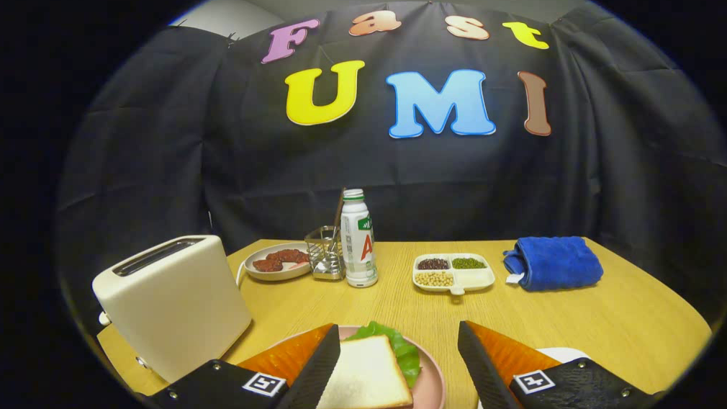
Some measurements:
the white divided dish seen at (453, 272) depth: 42 cm
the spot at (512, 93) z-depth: 61 cm
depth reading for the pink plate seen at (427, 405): 14 cm
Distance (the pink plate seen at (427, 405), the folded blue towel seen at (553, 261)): 35 cm
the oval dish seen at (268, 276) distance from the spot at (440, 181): 58 cm
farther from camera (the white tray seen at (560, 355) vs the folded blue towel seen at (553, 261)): the folded blue towel
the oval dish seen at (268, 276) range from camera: 47 cm
